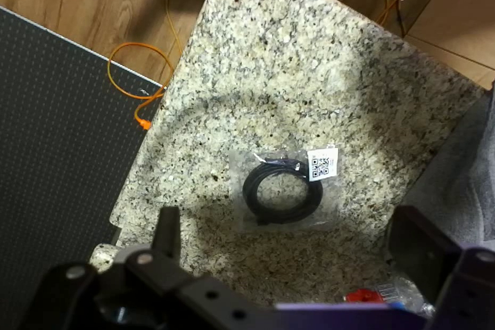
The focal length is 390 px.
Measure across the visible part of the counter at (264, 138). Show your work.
Physical size ≈ 43.8 cm
Opposite edges: (165, 94), (400, 199)
Size in the image = √((400 - 165)² + (199 - 94)²) = 257 px
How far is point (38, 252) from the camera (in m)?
1.888
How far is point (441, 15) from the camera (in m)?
1.181
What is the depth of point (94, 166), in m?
1.648
